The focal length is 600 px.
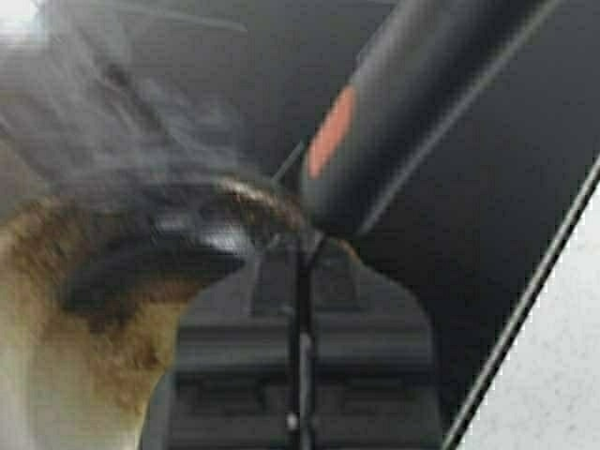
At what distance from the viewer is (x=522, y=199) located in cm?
26.4

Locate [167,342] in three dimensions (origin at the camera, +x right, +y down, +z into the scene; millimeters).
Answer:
(-83, 69, 314)

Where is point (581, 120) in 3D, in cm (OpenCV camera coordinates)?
(11.9, -4.3, 27.8)

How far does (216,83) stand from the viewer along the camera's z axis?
37.2cm

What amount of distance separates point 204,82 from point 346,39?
0.301 ft

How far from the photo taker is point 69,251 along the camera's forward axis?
319 millimetres

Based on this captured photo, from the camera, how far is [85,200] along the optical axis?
1.074ft

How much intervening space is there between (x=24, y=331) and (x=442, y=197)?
0.213 m

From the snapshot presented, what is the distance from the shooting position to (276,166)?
0.318m

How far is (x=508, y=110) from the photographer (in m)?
0.294

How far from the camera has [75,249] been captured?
32.0 centimetres

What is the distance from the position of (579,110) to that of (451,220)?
8.3cm

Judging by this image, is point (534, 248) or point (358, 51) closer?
point (534, 248)

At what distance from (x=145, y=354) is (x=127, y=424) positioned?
0.036 metres

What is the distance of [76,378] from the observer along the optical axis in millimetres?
294

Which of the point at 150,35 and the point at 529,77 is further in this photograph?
the point at 150,35

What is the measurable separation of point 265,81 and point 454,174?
0.138 meters

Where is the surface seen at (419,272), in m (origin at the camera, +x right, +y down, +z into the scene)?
(0.040, 0.026, 0.258)

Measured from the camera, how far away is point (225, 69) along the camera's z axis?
378mm

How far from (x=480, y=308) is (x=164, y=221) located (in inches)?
6.98
